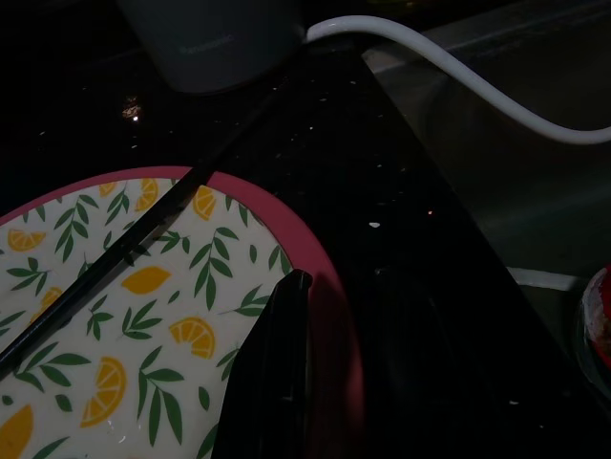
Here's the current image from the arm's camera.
Which has the larger depth value, the dark chopstick at (123,249) or the spot at pixel (218,119)?
spot at pixel (218,119)

So is the lemon-patterned plate at (114,315) further from the camera than 20 centimetres, would you say? Return a boolean.
false

Which one is more distant from the lens: the spot at pixel (407,66) or the spot at pixel (206,404)?
spot at pixel (407,66)

